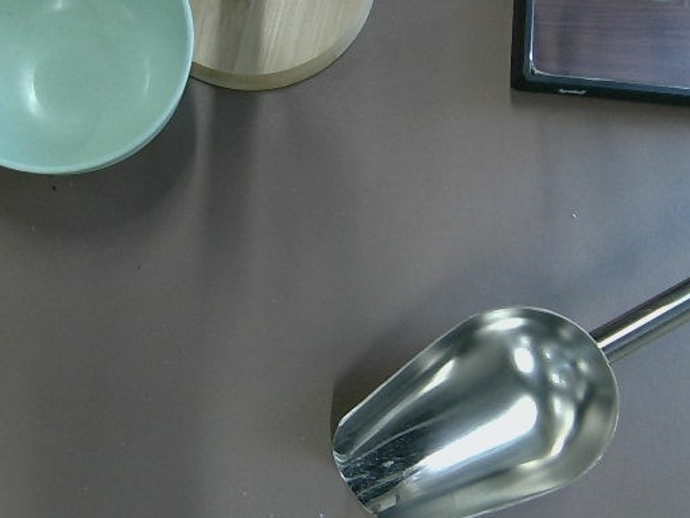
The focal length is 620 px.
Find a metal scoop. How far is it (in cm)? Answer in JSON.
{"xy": [500, 414], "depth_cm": 35.5}
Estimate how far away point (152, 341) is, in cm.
37.9
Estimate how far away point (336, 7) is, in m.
0.406
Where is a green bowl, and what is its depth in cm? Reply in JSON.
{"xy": [51, 43], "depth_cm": 39.5}
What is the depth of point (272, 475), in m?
0.374
